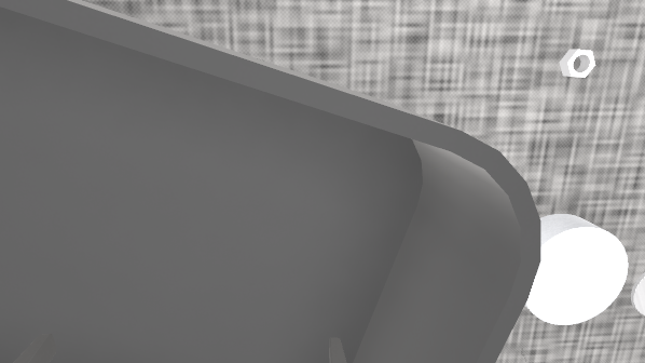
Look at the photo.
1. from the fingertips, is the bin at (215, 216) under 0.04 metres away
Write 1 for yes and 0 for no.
0
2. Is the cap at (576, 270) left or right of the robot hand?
Going by the photo, right.
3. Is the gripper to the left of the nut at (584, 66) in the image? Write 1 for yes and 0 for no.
1
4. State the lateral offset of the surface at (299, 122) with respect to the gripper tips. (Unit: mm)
Best guess: 26 millimetres to the right.
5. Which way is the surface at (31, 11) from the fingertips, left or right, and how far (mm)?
Just about 23 millimetres to the left.
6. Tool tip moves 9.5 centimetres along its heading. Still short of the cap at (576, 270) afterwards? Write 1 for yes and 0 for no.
0
